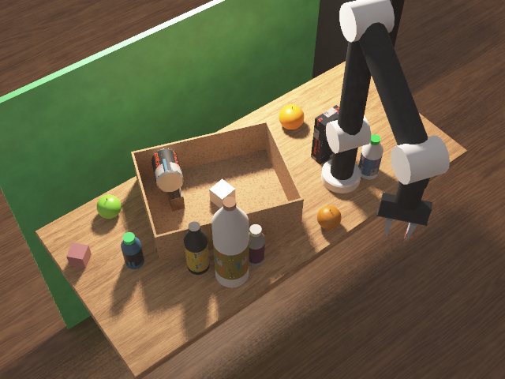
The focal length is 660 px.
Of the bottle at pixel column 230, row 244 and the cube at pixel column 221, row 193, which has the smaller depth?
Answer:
the bottle
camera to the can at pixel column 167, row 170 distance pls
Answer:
1.77 metres
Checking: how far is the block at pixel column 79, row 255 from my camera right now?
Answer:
1.72 metres
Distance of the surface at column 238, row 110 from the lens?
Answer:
2.38 metres
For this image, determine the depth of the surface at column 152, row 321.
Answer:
1.66 metres
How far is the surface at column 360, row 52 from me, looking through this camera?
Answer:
1.53 metres
